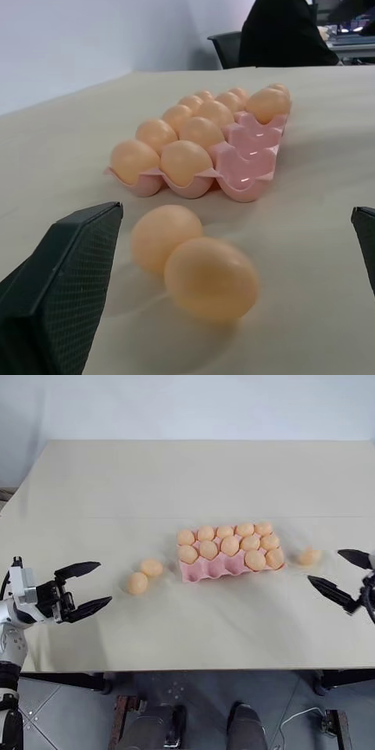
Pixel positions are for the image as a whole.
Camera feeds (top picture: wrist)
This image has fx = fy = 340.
Prompt: Work out how far pixel (x=350, y=180) is from the camera's viewpoint. [inches]
Response: 10.7 inches

Prompt: Checking: how far is pixel (x=212, y=260) from my camera right now? [inches]
Response: 5.8 inches

Prompt: For pixel (x=212, y=176) and pixel (x=83, y=237), whose distance to the camera is larger?
Response: pixel (x=212, y=176)

Prompt: Please tell me the depth of pixel (x=214, y=140) as seen from the camera. [inches]
Response: 11.3 inches

Prompt: Between pixel (x=66, y=347) and pixel (x=366, y=244), which is at greater depth?
Response: pixel (x=366, y=244)

